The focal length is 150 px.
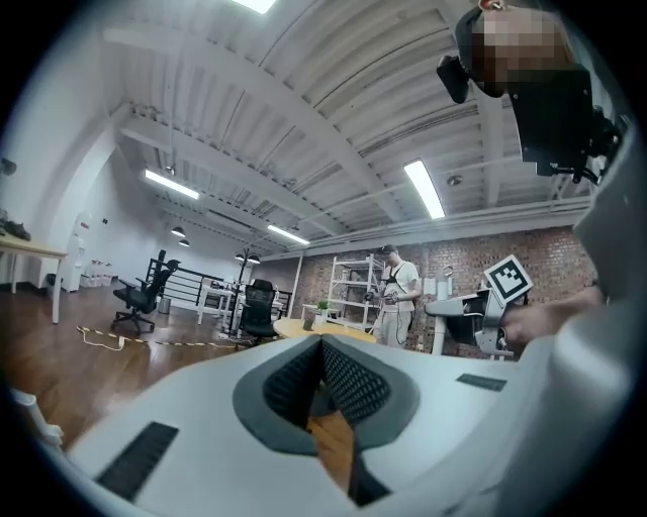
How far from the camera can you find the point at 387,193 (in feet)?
9.33

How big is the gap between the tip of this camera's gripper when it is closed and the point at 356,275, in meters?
4.43

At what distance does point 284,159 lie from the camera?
255.4 centimetres

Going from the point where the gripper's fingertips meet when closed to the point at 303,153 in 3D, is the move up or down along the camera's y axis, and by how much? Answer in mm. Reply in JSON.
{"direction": "up", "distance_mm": 1834}

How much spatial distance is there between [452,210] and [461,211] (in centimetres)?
26.6

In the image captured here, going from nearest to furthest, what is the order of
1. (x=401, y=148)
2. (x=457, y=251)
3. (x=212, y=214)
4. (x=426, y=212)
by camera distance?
(x=401, y=148) < (x=457, y=251) < (x=426, y=212) < (x=212, y=214)

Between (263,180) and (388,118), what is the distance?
2.62m

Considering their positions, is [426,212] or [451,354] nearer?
[451,354]

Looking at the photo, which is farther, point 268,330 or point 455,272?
point 455,272

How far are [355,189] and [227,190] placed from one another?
3.42 m

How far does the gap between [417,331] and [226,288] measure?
15.849 feet

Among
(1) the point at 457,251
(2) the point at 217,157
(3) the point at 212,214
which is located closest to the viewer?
(2) the point at 217,157

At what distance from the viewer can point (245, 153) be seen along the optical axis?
2466 millimetres

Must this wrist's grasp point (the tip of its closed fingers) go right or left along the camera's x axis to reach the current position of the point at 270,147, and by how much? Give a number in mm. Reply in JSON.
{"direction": "left", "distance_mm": 913}

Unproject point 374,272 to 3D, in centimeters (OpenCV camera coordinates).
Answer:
(142.6, 46.7, 398.5)

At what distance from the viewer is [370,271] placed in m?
3.25

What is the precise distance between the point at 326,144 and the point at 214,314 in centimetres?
527.3

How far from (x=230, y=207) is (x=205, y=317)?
3530 mm

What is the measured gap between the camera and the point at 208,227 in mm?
5393

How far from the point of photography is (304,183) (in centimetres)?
317.8

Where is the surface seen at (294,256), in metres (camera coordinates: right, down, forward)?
(-1.232, 0.098, 6.945)

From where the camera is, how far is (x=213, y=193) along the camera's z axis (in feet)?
12.79

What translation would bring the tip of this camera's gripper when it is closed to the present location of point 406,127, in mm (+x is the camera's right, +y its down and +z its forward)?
(1160, -1799, 1465)

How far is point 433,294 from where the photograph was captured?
2806 mm

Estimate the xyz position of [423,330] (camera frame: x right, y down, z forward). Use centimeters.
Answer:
(215.5, 161.7, 271.2)

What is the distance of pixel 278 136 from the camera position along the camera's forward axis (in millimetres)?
2084

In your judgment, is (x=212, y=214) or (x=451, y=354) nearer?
(x=451, y=354)
